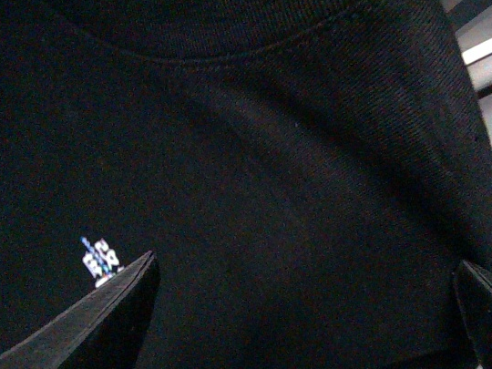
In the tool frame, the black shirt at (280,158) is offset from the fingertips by 0.6 cm left, 2.8 cm up and 1.8 cm forward.
